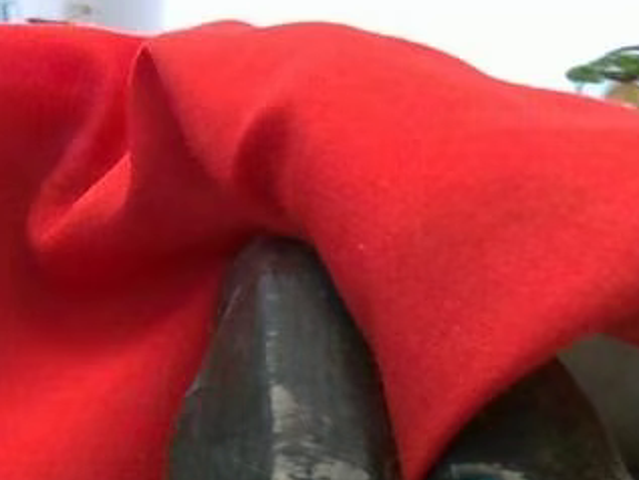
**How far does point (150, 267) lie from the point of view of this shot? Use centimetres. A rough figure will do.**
9 cm

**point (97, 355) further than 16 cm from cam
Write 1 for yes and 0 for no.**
0

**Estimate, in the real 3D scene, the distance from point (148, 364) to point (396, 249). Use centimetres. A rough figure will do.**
4 cm

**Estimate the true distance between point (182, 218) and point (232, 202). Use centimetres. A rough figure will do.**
1 cm

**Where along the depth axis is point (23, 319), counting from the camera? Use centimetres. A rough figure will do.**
10 cm

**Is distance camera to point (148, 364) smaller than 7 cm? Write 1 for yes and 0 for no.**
0

